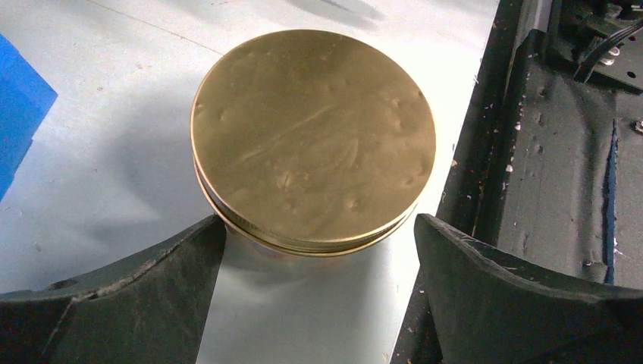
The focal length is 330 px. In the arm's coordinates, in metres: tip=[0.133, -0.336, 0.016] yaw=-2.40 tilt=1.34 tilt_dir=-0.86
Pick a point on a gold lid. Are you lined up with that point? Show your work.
Gold lid: pixel (313, 130)
Spot straight below the gripper: (318, 221)
Error right in the image ~ -0.007 m
Error up in the image ~ 0.010 m
Image right, in the arm's axes = (cos(yaw), sin(yaw)) = (cos(-2.40), sin(-2.40)) = (-0.737, -0.675)
Image up, in the arm's axes = (-sin(yaw), cos(yaw)) = (0.675, -0.737)
Move = error right * image right + error up * image up = -0.007 * (-0.737, -0.675) + 0.010 * (0.675, -0.737) = (0.012, -0.003) m
Goal = tip + move = (0.133, -0.336) + (0.012, -0.003) = (0.145, -0.339) m
Distance to move = sqrt(0.012**2 + (-0.003)**2) = 0.012 m
Lined up (within 0.02 m)? 0.012 < 0.02, so yes
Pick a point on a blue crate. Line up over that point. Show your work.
Blue crate: pixel (27, 95)
Spot straight below the gripper: (318, 221)
Error right in the image ~ -0.121 m
Error up in the image ~ 0.039 m
Image right, in the arm's axes = (cos(yaw), sin(yaw)) = (cos(-2.40), sin(-2.40)) = (-0.737, -0.675)
Image up, in the arm's axes = (-sin(yaw), cos(yaw)) = (0.675, -0.737)
Move = error right * image right + error up * image up = -0.121 * (-0.737, -0.675) + 0.039 * (0.675, -0.737) = (0.116, 0.053) m
Goal = tip + move = (0.133, -0.336) + (0.116, 0.053) = (0.249, -0.283) m
Distance to move = sqrt(0.116**2 + 0.053**2) = 0.128 m
Lined up before moving (within 0.02 m)? 0.128 >= 0.02, so no
